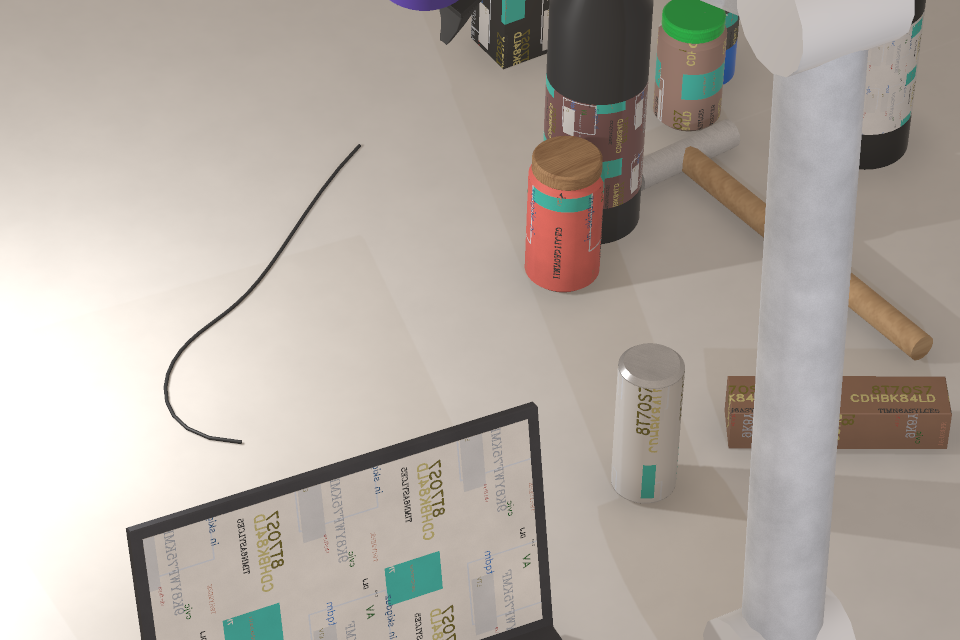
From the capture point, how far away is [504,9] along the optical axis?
3389mm

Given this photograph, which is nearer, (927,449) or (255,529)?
(255,529)

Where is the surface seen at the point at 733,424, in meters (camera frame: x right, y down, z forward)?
(0.208, 0.086, 3.034)

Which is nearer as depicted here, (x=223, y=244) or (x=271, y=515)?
(x=271, y=515)

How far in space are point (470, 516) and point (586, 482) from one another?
24.1 centimetres

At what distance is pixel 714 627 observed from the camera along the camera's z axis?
8.837ft

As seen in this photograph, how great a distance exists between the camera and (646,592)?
2.926 m

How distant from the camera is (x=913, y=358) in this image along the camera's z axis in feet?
10.281

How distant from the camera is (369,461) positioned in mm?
2734

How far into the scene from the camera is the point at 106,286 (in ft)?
10.465

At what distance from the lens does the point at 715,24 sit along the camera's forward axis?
3.301 meters

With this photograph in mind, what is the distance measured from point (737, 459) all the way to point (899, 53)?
43.7cm

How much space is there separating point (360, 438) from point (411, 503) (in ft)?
0.957

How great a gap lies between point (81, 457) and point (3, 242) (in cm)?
28.6

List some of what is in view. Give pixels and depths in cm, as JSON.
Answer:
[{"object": "can", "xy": [647, 422], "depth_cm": 293.8}]

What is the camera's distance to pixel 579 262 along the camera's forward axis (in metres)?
3.171

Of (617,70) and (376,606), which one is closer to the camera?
(376,606)

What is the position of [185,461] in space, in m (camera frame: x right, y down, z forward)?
(-0.241, 0.116, 3.027)
